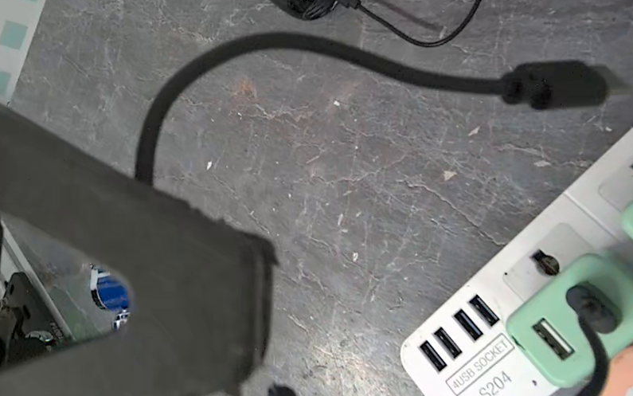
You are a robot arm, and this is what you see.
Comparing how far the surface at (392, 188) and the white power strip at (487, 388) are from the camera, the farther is the surface at (392, 188).
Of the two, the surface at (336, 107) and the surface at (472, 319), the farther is the surface at (336, 107).
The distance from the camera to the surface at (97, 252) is 0.060 m.
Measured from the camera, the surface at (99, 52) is 0.464 m away.
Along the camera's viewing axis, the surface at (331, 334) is 0.334 m out.
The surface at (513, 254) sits 0.258 m from the camera.
